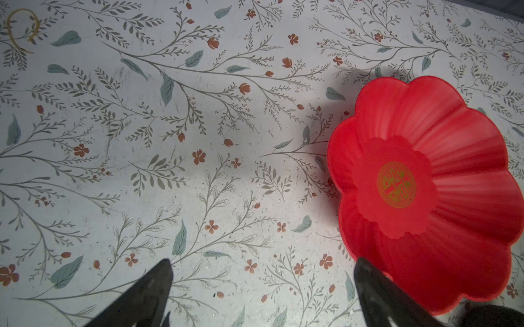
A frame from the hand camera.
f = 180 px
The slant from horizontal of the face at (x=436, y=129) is 37 degrees.
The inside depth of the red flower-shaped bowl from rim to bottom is 5cm.
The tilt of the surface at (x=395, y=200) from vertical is 90 degrees.
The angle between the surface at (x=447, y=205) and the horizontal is 36 degrees.
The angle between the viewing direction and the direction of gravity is 13 degrees.
